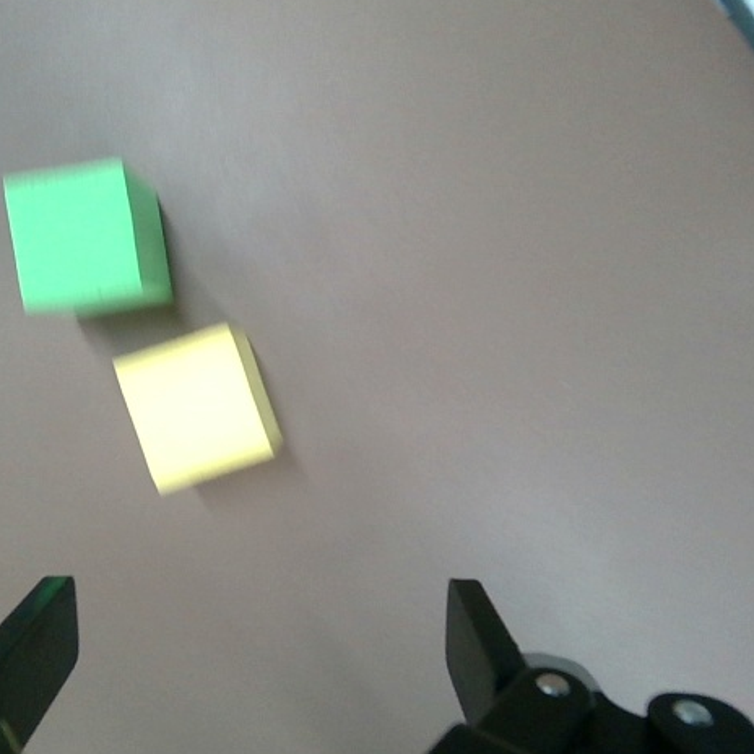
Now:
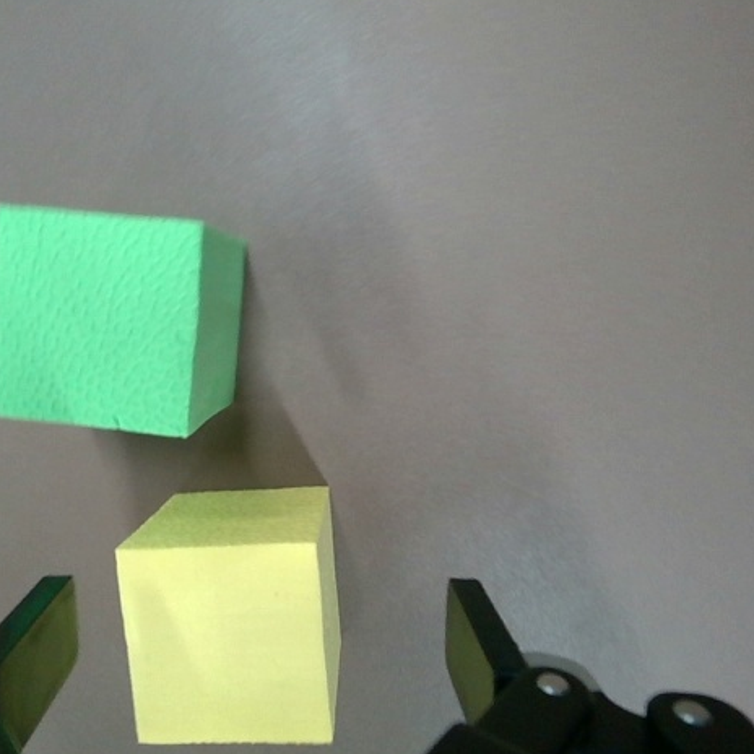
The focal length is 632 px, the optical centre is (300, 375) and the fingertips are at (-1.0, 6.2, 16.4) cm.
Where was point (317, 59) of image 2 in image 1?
[173, 73]
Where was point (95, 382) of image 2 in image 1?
[83, 270]
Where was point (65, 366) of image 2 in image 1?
[64, 265]
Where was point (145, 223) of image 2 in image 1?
[91, 176]
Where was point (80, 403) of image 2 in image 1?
[77, 284]
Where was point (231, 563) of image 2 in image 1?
[184, 352]
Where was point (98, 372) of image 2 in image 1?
[84, 264]
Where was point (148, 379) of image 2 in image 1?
[113, 262]
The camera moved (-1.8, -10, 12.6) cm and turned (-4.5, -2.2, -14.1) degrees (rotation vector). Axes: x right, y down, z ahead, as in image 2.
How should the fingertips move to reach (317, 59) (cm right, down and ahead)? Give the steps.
In image 1: (173, 73)
Lens distortion: small
With the camera's turn undone = (173, 73) rotated by (4.5, 2.2, 14.1) degrees = (279, -9)
Shift in y = -9 - 59 = -68 px
Pixels from centre = -9 - 375 = -384 px
Depth = (focal length · move down - pixels from centre · move ahead) / shift = (632 · (-10) - (-384) · 12.6) / (-68) = (-6320 - (-4838.4)) / (-68) = -1481.6 / (-68) = 21.8 cm
Right of the camera = (x - centre x) · depth / focal length = (317 - 300) · 21.8 / 632 = 0.6 cm
Down from the camera = (y - centre y) · depth / focal length = (59 - 375) · 21.8 / 632 = -10.9 cm
From the fingertips = (right, down, depth) - fingertips = (0.6, -10.9, 21.8) - (-1.0, 6.2, 16.4) = (1.6, -17.1, 5.4) cm
Between the fingers? no
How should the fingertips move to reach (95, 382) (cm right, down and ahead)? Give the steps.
In image 1: (83, 270)
Lens distortion: small
With the camera's turn undone = (83, 270) rotated by (4.5, 2.2, 14.1) degrees = (144, 173)
Shift in y = 173 - 382 = -209 px
Pixels from centre = 173 - 375 = -202 px
Depth = (focal length · move down - pixels from centre · move ahead) / shift = (632 · (-10) - (-202) · 12.6) / (-209) = (-6320 - (-2545.2)) / (-209) = -3774.8 / (-209) = 18.1 cm
Right of the camera = (x - centre x) · depth / focal length = (95 - 300) · 18.1 / 632 = -5.9 cm
Down from the camera = (y - centre y) · depth / focal length = (382 - 375) · 18.1 / 632 = 0.2 cm
From the fingertips = (right, down, depth) - fingertips = (-5.9, 0.2, 18.1) - (-1.0, 6.2, 16.4) = (-4.9, -6.0, 1.7) cm
Between the fingers? no
